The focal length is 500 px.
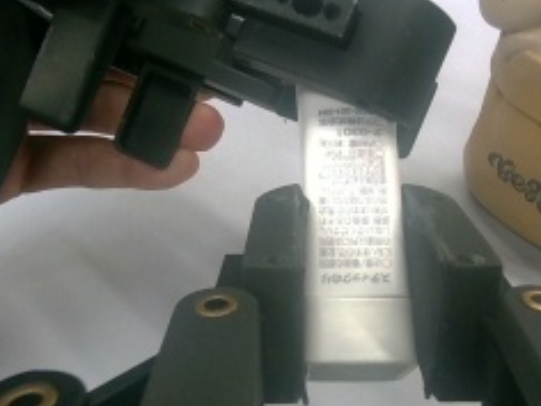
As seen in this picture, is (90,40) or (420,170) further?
(420,170)

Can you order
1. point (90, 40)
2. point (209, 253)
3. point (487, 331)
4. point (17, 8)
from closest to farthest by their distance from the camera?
point (487, 331)
point (90, 40)
point (17, 8)
point (209, 253)

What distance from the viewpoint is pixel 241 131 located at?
0.28 metres

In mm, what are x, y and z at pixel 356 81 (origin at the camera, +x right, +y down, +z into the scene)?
(14, -20, 82)

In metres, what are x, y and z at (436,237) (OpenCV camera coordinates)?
(0.027, 0.006, 0.078)

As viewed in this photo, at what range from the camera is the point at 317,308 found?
0.08m

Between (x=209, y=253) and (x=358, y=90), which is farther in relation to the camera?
(x=209, y=253)

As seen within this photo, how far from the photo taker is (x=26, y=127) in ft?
0.52

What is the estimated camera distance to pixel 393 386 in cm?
16.5

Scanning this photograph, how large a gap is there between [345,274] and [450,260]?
0.062ft

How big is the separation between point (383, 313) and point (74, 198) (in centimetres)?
21.9

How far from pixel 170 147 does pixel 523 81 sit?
0.11m

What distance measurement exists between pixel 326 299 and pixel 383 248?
0.047ft

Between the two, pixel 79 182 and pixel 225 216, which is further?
pixel 225 216

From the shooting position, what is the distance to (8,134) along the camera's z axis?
15.1cm

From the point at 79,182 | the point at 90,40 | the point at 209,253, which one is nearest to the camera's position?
the point at 90,40

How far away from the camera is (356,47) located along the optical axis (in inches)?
3.25

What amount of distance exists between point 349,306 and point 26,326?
17.8cm

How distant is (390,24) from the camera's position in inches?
3.25

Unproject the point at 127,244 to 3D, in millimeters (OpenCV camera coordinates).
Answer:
(-66, 19, 237)

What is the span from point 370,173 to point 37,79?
8.8 centimetres

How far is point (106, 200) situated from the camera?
10.28 inches

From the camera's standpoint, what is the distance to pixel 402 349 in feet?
0.27
